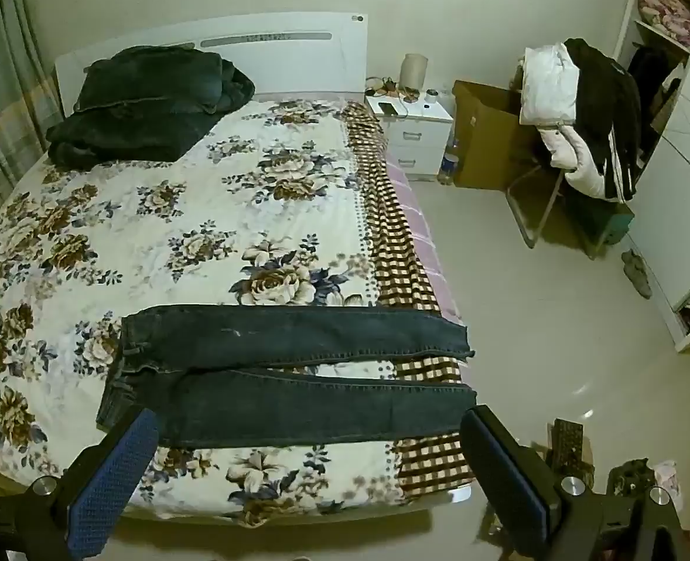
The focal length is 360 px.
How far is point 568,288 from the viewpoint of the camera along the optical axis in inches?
67.44

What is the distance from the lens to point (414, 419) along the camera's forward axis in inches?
28.75

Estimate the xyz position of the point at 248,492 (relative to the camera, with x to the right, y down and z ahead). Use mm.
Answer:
(-188, 428, 614)

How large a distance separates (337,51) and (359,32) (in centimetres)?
17.2

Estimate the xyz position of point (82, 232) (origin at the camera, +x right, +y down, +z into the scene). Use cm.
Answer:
(-88.1, -17.9, 97.5)

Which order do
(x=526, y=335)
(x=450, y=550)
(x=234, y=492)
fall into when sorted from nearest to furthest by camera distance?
(x=234, y=492) → (x=450, y=550) → (x=526, y=335)

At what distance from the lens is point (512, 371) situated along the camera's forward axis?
136.2 centimetres

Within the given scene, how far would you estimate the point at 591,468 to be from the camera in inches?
36.12

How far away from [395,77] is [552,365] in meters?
1.791

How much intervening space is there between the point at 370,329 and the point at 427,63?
1769 millimetres

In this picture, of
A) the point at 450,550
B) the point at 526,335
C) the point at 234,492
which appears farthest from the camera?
the point at 526,335

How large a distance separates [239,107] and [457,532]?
2037mm

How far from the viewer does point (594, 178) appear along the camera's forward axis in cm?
143.6

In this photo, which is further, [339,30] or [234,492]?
[339,30]

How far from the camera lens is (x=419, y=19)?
1.633 meters

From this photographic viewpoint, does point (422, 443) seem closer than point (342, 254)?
Yes

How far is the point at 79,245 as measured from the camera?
0.935m

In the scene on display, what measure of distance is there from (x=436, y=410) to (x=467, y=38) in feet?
6.873

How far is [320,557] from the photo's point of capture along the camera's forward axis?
856 millimetres

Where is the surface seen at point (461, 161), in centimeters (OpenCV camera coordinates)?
(71.4, -71.9, 201.0)

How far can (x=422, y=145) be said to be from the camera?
6.258 ft

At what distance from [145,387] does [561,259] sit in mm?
2117

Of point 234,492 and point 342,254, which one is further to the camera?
point 342,254
